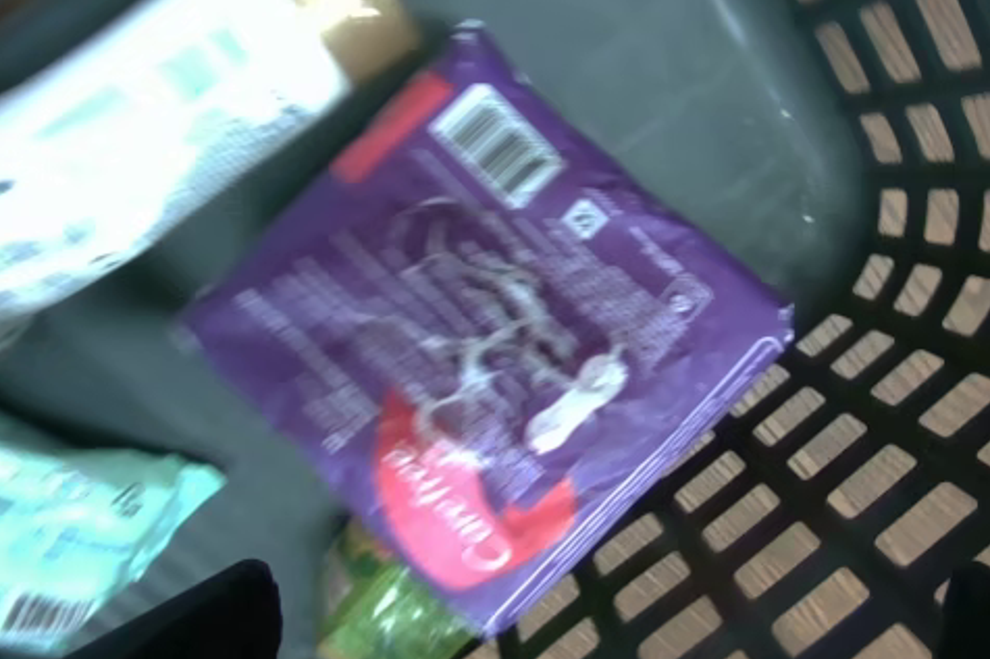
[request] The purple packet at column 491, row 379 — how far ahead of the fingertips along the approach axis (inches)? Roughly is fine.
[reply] 3 inches
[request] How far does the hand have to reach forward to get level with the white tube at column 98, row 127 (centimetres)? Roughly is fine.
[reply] 11 centimetres
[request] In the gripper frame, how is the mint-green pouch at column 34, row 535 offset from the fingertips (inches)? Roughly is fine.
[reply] 7 inches left, 3 inches down and 4 inches forward
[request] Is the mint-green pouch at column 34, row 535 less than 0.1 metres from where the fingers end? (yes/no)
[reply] no
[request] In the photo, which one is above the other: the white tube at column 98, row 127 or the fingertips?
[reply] the white tube at column 98, row 127
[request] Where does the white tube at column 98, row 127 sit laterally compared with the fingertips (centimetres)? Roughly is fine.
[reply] 13 centimetres left
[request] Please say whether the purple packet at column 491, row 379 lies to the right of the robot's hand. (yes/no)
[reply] no
